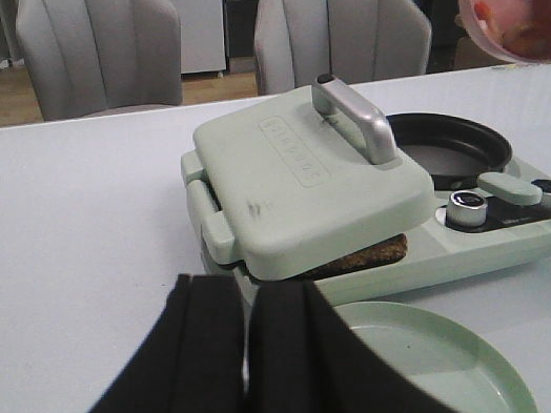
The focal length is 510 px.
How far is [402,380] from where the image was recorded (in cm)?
7.7

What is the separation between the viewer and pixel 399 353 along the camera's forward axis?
42.2 cm

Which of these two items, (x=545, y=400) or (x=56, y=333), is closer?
(x=545, y=400)

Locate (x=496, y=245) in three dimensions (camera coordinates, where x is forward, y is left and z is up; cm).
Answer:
(45.8, -19.0, -3.3)

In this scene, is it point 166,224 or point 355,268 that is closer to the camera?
point 355,268

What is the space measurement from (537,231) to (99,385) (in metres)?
0.393

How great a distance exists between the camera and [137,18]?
1.601 meters

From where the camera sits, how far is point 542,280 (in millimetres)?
505

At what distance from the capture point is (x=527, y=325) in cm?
45.7

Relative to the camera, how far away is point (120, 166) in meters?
0.718

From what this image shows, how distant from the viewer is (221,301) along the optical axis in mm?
102

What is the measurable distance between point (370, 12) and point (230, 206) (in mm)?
1121

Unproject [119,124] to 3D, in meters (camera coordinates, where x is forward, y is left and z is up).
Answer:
(0.844, 0.259, 0.136)

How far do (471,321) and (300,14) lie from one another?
1.098 m

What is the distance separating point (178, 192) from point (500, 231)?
374 millimetres

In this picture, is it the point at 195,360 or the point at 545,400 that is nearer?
the point at 195,360

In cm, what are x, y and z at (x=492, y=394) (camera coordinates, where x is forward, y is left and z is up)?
(38.5, -15.6, -13.5)

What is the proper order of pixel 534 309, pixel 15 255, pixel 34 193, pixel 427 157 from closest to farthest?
pixel 534 309, pixel 15 255, pixel 427 157, pixel 34 193

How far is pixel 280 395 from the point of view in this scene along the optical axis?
0.081 meters

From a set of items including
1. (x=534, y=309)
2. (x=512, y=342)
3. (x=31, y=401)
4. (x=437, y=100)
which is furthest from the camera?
(x=437, y=100)

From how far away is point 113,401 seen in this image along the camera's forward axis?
0.072m

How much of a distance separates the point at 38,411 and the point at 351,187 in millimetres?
293
